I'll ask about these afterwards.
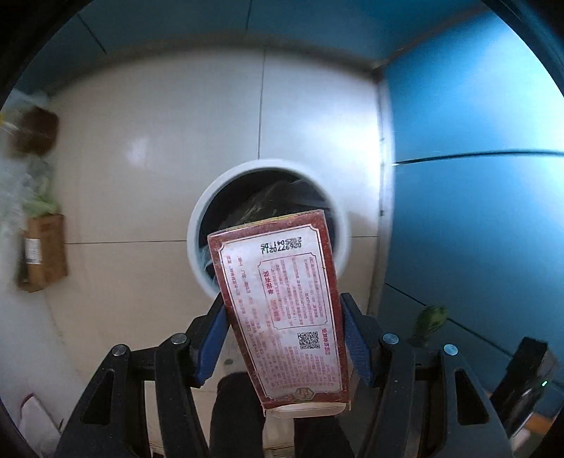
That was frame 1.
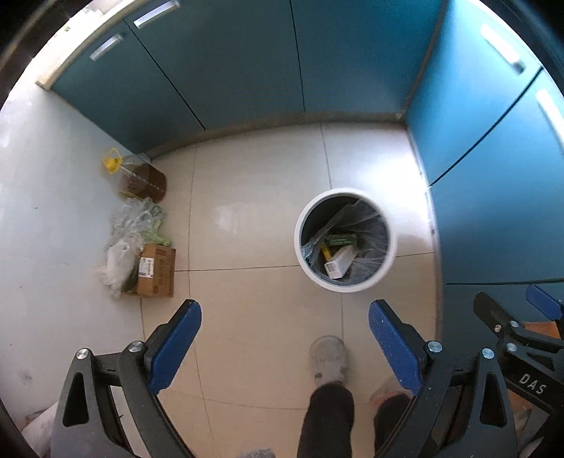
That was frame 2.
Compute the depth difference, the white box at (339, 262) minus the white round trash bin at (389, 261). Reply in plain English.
Estimated 100 mm.
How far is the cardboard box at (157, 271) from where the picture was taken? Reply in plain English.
Approximately 714 mm.
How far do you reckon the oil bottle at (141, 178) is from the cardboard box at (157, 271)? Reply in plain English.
Looks like 393 mm.
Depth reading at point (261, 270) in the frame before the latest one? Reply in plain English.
I'd say 98 mm.
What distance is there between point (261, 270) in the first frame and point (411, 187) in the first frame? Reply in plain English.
About 552 mm, straight-line.
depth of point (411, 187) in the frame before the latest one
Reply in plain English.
Around 492 mm.
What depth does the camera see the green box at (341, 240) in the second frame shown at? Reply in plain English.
Maybe 651 mm.
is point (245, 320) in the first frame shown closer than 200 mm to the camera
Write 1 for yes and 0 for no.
1
